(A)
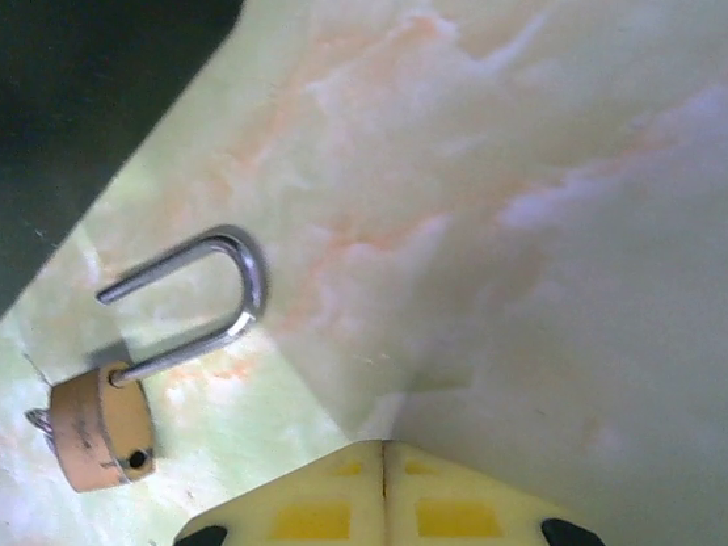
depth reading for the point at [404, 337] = 0.09m
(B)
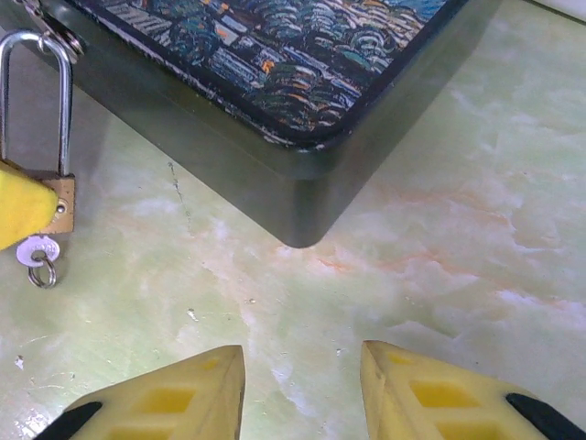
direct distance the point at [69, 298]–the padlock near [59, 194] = 0.05m
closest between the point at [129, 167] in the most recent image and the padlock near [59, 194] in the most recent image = The padlock near [59, 194] in the most recent image
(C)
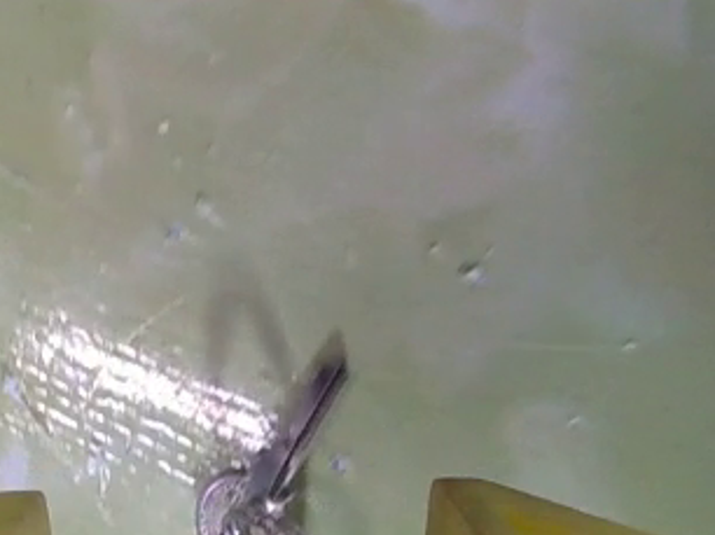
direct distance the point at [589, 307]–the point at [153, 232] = 0.06m
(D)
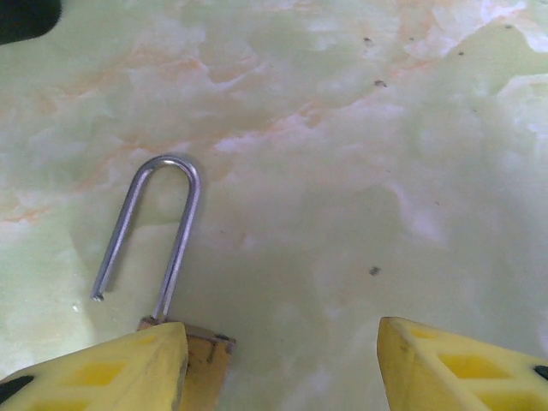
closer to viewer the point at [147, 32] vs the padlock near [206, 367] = The padlock near [206, 367]
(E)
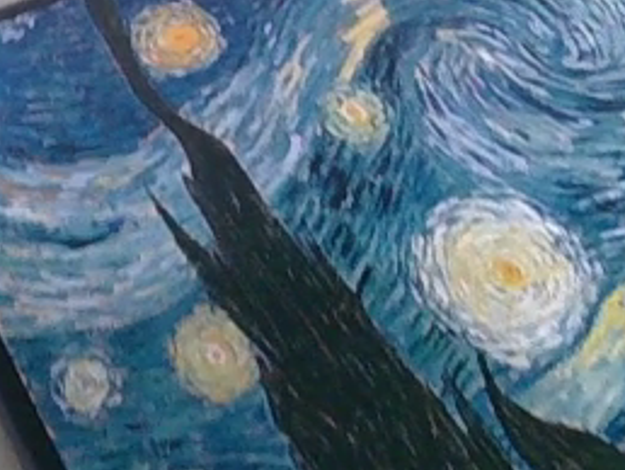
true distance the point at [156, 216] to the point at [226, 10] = 0.05m
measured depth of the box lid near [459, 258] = 0.17m
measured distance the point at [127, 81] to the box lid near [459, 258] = 0.07m
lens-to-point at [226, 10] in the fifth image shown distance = 0.19m
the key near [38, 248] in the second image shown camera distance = 0.16m
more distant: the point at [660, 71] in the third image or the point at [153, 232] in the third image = The point at [153, 232] in the third image
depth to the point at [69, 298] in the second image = 0.16m
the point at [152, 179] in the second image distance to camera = 0.18m
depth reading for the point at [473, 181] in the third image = 0.12m
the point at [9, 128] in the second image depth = 0.20m
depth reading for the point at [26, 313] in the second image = 0.16m
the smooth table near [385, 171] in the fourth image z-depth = 0.12m
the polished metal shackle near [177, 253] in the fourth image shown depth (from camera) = 0.11m
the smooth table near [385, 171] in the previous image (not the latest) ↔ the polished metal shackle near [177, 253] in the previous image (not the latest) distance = 0.08m
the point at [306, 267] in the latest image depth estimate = 0.17m
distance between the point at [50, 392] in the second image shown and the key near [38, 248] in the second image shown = 0.06m
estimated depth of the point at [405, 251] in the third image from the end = 0.12m
